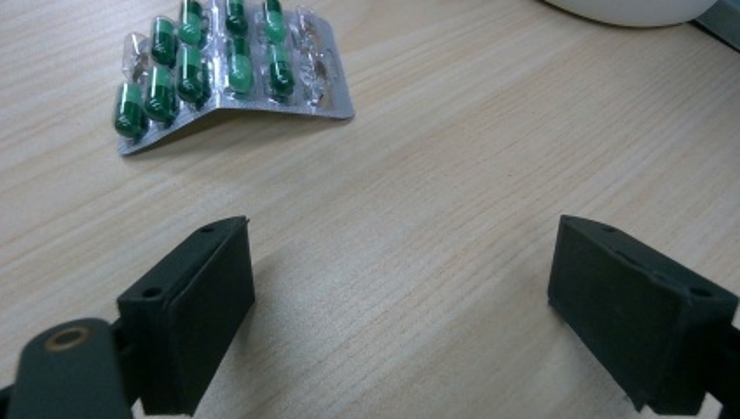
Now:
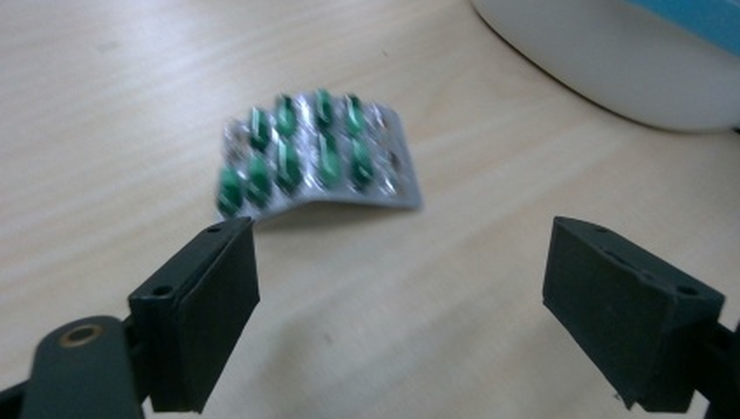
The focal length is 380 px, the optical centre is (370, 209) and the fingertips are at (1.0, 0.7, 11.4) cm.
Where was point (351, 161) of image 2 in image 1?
[270, 71]
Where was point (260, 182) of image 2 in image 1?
[164, 97]
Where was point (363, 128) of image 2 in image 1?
[286, 36]
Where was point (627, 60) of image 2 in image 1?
out of view
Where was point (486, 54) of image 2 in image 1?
out of view
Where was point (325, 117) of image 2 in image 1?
[236, 19]
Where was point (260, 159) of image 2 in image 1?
[164, 72]
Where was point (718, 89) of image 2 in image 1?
out of view
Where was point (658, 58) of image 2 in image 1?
out of view
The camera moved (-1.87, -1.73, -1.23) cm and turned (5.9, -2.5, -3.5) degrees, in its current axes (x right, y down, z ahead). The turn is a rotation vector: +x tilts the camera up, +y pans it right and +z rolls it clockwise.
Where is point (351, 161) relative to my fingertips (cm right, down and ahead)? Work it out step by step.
Same point in image 1: (270, 71)
Lens distortion: small
Corrected for the turn = (270, 71) rotated by (-5.9, 2.5, 3.5) degrees = (297, 110)
Disparity in x = 297 - 351 = -54 px
Pixels from centre = 297 - 370 = -73 px
Depth = (focal length * move right - pixels from centre * move ahead) / disparity = (380 * (-1.87) - (-73) * (-1.23)) / (-54) = (-710.6 - 89.79) / (-54) = -800.39 / (-54) = 14.8 cm
Right of the camera = (x - centre x) * depth / focal length = (351 - 370) * 14.8 / 380 = -0.7 cm
Down from the camera = (y - centre y) * depth / focal length = (161 - 209) * 14.8 / 380 = -1.9 cm
Offset = (right, down, depth) - fingertips = (-0.7, -1.9, 14.8) - (1.0, 0.7, 11.4) = (-1.7, -2.6, 3.4) cm
Is that point where the fingertips would close? no
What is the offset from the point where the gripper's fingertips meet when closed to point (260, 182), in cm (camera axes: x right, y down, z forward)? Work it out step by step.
Same point in image 1: (164, 97)
Lens distortion: small
Corrected for the turn = (164, 97) rotated by (-5.9, 2.5, 3.5) degrees = (196, 129)
Disparity in x = 196 - 260 = -64 px
Pixels from centre = 196 - 370 = -174 px
Depth = (focal length * move right - pixels from centre * move ahead) / disparity = (380 * (-1.87) - (-174) * (-1.23)) / (-64) = (-710.6 - 214.02) / (-64) = -924.62 / (-64) = 14.4 cm
Right of the camera = (x - centre x) * depth / focal length = (260 - 370) * 14.4 / 380 = -4.2 cm
Down from the camera = (y - centre y) * depth / focal length = (182 - 209) * 14.4 / 380 = -1.0 cm
Offset = (right, down, depth) - fingertips = (-4.2, -1.0, 14.4) - (1.0, 0.7, 11.4) = (-5.2, -1.7, 3.0) cm
Is that point where the fingertips would close? no
